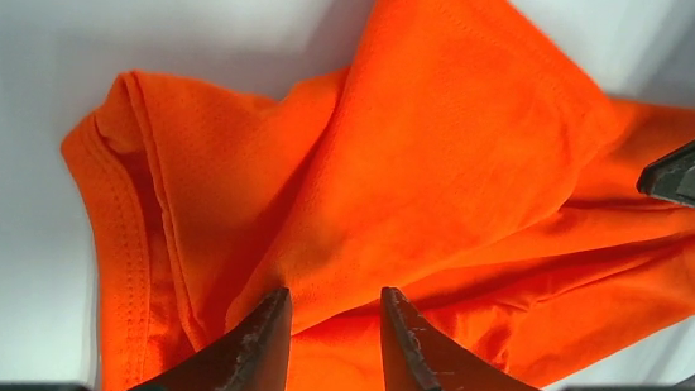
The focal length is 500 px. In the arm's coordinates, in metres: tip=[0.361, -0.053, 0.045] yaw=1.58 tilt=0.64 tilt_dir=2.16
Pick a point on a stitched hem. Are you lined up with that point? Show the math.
Stitched hem: at (121, 251)
Going straight down, the gripper lands at: (299, 260)
Error right in the image: about -0.051 m
Error up in the image: about 0.011 m
Image right, in the arm's axes = (cos(yaw), sin(yaw)) = (cos(1.58), sin(1.58)) = (-0.009, 1.000)
Image up, in the arm's axes = (-sin(yaw), cos(yaw)) = (-1.000, -0.009)
Move = error right * image right + error up * image up = -0.051 * (-0.009, 1.000) + 0.011 * (-1.000, -0.009) = (-0.011, -0.051) m
Target = tip + move = (0.361, -0.053) + (-0.011, -0.051) = (0.350, -0.104) m
Length of the move = sqrt((-0.011)^2 + (-0.051)^2) = 0.052 m
Lined up (within 0.02 m)? 0.052 >= 0.02, so no
